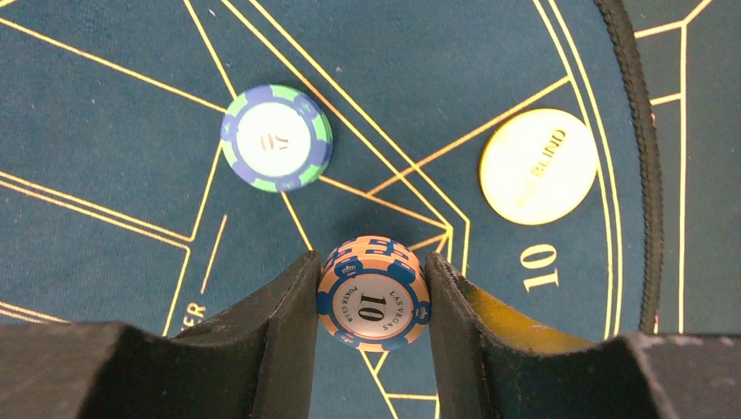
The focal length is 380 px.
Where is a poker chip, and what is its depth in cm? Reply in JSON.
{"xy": [276, 131], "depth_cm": 14.2}
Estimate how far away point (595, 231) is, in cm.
17.0
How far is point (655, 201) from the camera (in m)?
0.17
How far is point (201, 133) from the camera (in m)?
0.15
